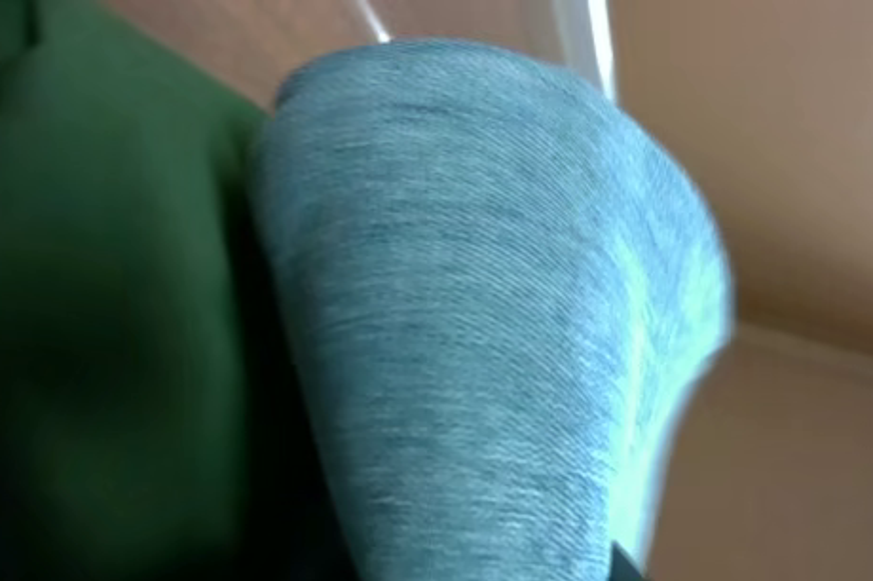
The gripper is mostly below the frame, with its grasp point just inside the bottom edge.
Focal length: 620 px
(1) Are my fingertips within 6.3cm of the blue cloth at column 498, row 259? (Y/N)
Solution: Y
